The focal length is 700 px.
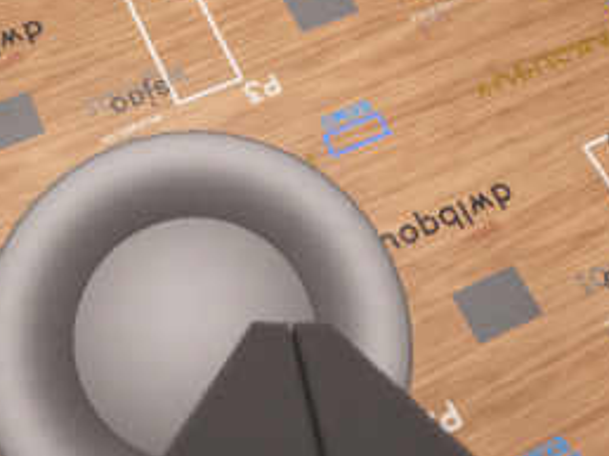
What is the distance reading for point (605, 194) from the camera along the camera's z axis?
42.1 cm

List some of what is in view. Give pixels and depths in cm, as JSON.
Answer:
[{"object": "plate", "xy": [161, 305], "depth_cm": 35.8}]

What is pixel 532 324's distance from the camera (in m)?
0.392

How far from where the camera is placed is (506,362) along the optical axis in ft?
1.258

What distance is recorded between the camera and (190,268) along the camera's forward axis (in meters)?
0.366

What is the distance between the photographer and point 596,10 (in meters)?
0.459

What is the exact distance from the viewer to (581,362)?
1.279 feet

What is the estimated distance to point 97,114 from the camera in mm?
387
